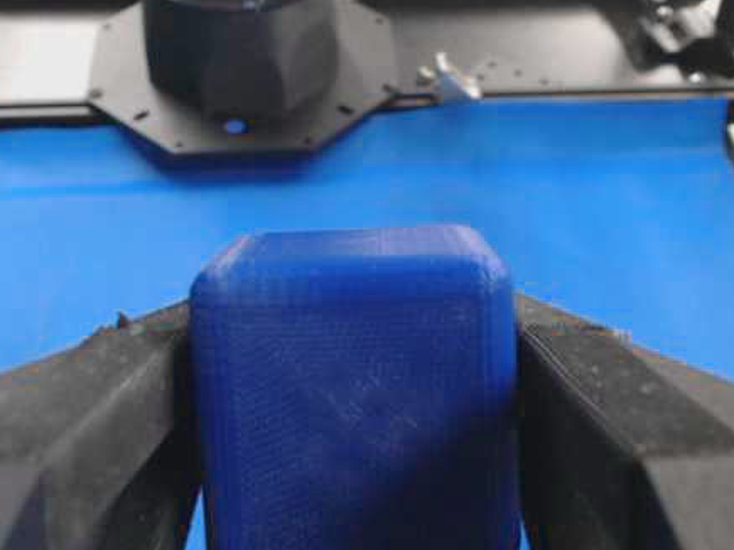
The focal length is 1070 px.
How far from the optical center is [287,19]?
2.077 feet

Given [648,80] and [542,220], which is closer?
[542,220]

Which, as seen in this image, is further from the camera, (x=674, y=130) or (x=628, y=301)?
(x=674, y=130)

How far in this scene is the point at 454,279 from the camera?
12.9cm

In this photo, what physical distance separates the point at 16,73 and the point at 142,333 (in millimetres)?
648

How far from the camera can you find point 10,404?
0.107 metres

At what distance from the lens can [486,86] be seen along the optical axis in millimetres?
723

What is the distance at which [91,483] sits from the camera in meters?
0.102

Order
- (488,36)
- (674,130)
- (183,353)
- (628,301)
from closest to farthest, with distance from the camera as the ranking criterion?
(183,353) → (628,301) → (674,130) → (488,36)

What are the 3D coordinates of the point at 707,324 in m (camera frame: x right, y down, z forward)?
(0.187, 0.027, 0.594)

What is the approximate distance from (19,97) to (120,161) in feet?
0.288

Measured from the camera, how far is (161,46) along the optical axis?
25.84 inches

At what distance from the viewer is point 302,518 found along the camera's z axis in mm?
132

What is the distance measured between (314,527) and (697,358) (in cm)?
48.0

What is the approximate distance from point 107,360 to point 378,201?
53.1cm

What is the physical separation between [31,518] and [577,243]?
0.567 m

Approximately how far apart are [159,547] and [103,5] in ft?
2.382

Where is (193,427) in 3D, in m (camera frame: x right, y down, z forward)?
(-0.023, 0.020, 0.140)

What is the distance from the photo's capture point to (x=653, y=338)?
585 millimetres

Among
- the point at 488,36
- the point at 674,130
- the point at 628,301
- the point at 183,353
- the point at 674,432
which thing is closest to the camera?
the point at 674,432

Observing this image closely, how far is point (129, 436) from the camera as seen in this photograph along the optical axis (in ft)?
0.367

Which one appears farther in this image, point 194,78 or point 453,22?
point 453,22

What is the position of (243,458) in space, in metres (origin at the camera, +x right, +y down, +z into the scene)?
(-0.015, 0.022, 0.130)
